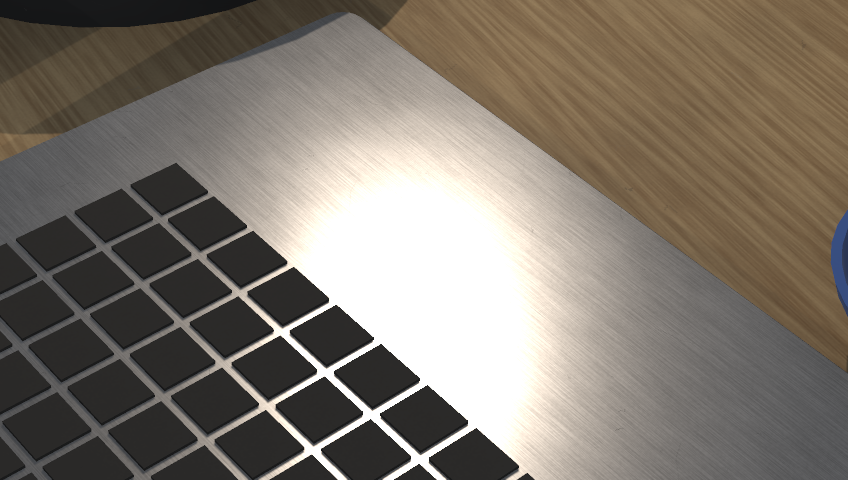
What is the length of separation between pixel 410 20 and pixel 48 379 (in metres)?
0.20

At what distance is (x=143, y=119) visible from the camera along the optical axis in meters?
0.54

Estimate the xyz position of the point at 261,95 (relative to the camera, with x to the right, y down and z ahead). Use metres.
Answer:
(-0.050, -0.045, 0.549)

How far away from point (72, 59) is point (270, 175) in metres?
0.10

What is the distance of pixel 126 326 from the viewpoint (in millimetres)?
471

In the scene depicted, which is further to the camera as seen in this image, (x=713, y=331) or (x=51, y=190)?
(x=51, y=190)

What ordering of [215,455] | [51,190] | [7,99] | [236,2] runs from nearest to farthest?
[215,455] → [51,190] → [7,99] → [236,2]

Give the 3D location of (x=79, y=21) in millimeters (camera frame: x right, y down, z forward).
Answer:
(-114, -73, 588)

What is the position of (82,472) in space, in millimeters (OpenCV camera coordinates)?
(-84, 57, 434)

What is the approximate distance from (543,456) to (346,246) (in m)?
0.09

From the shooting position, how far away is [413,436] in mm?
447

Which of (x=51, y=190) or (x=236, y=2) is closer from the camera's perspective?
(x=51, y=190)

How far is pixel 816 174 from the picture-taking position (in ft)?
1.81

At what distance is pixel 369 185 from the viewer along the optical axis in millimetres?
520

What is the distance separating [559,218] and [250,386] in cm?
10.9

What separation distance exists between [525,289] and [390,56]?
0.11m

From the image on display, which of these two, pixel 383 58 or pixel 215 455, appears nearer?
pixel 215 455

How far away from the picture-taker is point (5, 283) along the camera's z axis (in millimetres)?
482

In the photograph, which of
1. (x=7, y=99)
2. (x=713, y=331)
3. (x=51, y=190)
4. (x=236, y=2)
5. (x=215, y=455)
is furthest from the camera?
(x=236, y=2)

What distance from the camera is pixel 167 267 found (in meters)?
0.49

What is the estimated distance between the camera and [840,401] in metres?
0.46

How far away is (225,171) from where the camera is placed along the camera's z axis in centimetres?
52.2

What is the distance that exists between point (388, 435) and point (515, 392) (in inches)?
1.45
